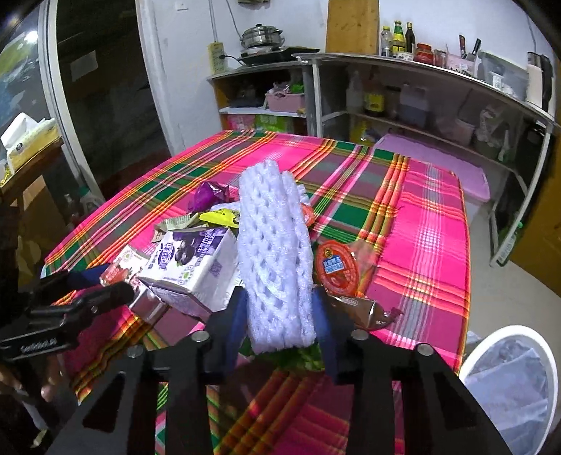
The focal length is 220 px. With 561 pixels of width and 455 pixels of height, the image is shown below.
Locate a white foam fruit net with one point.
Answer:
[275,263]

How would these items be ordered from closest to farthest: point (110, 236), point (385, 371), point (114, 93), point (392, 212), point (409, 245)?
point (385, 371), point (409, 245), point (392, 212), point (110, 236), point (114, 93)

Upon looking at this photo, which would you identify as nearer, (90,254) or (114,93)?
(90,254)

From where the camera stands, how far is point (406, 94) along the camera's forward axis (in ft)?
2.691

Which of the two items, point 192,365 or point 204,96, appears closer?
point 192,365

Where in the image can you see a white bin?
[474,356]

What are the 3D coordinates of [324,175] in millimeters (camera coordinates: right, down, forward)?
(66, -79, 327)

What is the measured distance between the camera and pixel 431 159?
2.504 feet

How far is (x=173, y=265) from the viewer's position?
0.135m

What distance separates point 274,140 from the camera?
1.518 feet

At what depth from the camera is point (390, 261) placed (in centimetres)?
19.4

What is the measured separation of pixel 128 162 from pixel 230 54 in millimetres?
2238

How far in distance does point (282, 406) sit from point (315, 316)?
0.077m

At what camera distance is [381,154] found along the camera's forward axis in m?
0.365

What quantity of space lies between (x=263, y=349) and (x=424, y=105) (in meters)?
1.193

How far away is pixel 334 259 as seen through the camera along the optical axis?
0.546ft

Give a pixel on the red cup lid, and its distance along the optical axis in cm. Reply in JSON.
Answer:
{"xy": [337, 270], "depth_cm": 16.6}

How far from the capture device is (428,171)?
316mm

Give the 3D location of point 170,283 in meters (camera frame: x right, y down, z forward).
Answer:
(-0.068, 0.034, 0.124)

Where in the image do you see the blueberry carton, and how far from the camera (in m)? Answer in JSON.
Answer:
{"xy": [195, 263], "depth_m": 0.130}

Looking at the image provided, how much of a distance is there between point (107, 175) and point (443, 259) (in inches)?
132.94
